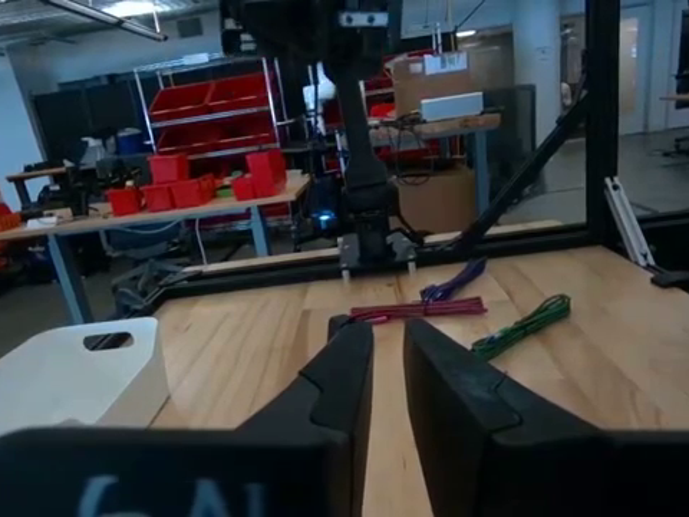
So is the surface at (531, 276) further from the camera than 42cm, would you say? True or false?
True
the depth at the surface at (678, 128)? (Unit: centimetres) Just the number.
462.6
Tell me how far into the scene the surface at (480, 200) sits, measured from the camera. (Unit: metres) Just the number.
2.345
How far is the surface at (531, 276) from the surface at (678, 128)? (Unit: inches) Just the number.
205.0
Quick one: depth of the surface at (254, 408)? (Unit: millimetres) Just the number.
455
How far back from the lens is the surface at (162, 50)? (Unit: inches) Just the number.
184.8
